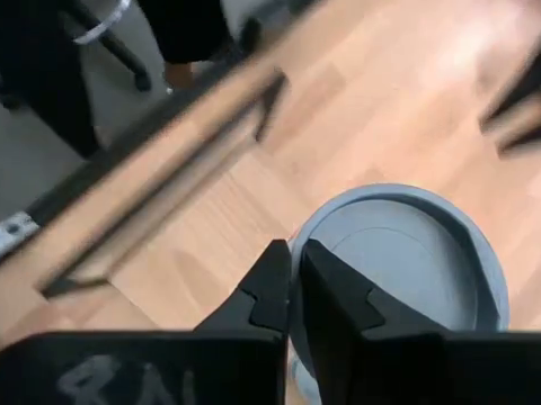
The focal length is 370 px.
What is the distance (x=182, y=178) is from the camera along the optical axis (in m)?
0.40

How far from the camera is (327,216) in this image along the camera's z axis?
107 mm

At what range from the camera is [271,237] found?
37.7cm

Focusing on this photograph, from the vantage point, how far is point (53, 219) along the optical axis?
1.168 feet

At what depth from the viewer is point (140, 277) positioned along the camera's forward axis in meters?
0.34

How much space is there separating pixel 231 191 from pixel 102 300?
17.4 centimetres

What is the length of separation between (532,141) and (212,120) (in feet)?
0.96

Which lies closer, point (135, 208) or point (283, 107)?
point (135, 208)

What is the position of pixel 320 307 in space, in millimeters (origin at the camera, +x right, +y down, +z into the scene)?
(11, 22, 78)

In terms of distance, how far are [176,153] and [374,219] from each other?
1.058 ft

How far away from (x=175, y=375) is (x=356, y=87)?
477mm

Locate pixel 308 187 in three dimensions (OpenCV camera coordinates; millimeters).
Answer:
(45, -18, 441)

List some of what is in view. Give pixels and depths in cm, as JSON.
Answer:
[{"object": "blue-grey-topped can", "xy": [402, 264], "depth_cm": 10.8}]

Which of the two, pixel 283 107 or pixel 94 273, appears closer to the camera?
pixel 94 273

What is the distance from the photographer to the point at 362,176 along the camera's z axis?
463mm

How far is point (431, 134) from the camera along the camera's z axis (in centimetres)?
49.7

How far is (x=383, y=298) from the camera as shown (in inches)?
2.85

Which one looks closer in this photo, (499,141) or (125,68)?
(499,141)
